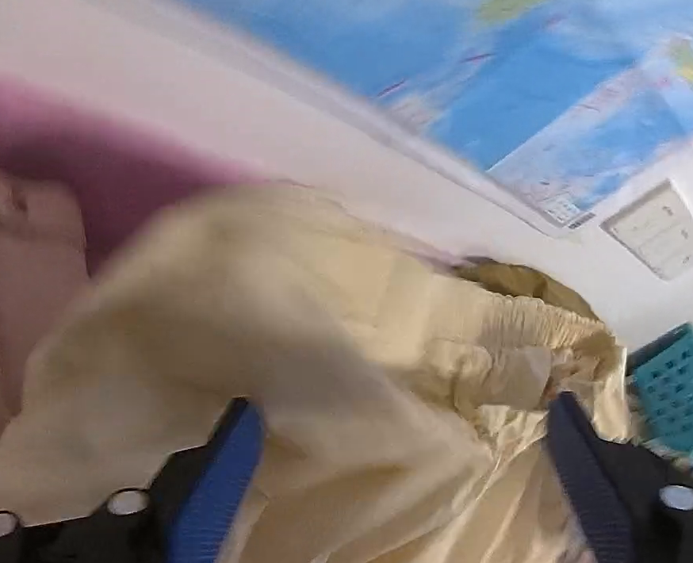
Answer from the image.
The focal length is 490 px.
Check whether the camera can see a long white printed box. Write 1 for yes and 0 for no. 0
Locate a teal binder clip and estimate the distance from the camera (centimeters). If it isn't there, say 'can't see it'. can't see it
